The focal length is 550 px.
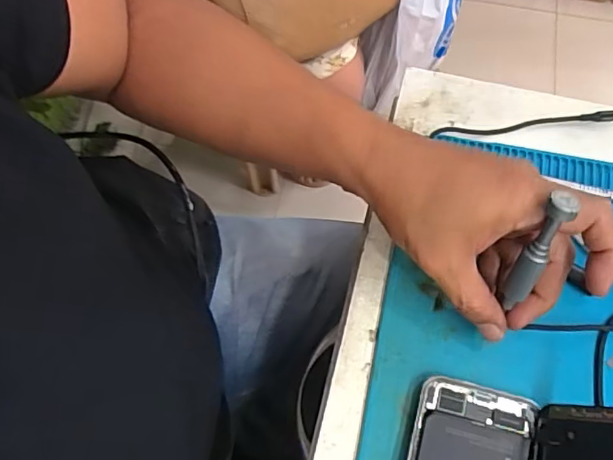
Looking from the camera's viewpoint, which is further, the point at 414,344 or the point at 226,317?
the point at 226,317

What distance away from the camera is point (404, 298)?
370 mm

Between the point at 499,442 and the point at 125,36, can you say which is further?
the point at 125,36

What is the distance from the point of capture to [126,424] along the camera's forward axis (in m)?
0.360

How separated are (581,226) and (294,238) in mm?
355

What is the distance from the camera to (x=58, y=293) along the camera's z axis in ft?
1.028

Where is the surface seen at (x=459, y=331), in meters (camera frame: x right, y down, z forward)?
(0.103, 0.068, 0.360)

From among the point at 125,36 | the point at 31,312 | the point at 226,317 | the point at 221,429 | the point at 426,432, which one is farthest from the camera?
the point at 226,317

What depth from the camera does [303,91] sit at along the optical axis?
362 mm

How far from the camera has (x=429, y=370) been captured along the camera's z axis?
34.9cm

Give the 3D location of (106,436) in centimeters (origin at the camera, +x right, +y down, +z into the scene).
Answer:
(-11.6, 12.3, 34.4)

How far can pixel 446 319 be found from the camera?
363 mm

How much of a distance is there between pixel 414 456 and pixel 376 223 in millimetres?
158

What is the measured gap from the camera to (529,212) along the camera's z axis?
28.7 cm

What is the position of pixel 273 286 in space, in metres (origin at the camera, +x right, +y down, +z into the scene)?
(-0.030, 0.058, 0.566)

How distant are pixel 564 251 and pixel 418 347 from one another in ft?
0.365

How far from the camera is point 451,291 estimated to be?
1.038 ft

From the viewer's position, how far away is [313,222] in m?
0.646

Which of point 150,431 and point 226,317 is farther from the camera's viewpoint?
point 226,317

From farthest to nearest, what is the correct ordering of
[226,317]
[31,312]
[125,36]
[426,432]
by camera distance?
1. [226,317]
2. [125,36]
3. [426,432]
4. [31,312]

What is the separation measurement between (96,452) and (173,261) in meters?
0.168

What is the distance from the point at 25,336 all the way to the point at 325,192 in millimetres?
980
